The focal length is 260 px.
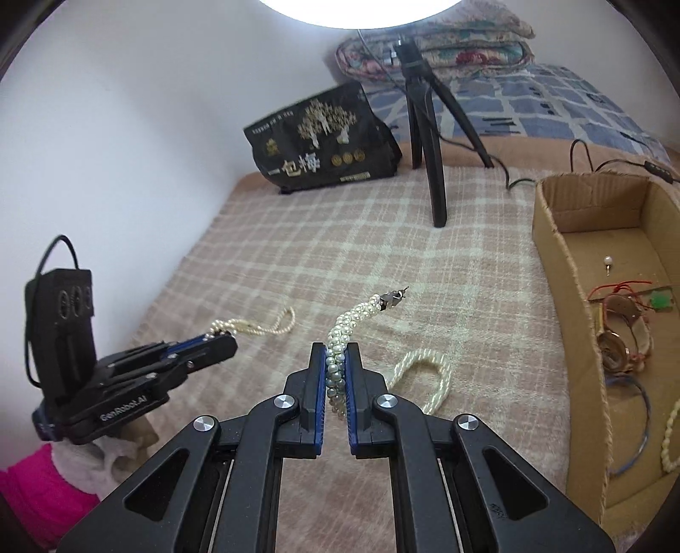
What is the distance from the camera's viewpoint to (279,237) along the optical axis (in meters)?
0.37

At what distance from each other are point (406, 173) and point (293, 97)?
0.59 metres

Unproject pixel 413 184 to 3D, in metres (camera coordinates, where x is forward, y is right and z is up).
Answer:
(0.317, 0.103, 0.129)

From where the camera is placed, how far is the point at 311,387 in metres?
0.09

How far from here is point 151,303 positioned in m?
0.45

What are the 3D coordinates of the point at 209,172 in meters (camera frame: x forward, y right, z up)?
(0.517, -0.290, 0.256)

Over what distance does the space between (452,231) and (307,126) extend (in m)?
0.26

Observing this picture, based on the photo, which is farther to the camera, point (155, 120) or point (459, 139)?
point (155, 120)

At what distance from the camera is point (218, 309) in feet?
1.08

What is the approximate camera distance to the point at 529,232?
0.650ft

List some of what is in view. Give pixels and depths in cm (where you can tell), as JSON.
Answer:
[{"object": "ring-light tripod", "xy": [434, 170]}, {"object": "black snack bag", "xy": [323, 145], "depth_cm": 35.0}, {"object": "thicker multi-strand pearl necklace", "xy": [361, 315]}, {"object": "open cardboard box", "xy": [565, 272]}]

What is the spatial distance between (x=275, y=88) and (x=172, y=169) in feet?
1.35

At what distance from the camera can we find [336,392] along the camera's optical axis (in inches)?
4.39

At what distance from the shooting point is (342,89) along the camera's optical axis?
0.27 metres

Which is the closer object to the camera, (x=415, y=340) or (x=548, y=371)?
(x=548, y=371)

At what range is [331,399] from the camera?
11.1 centimetres

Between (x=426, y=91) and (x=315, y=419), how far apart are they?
11.03 inches
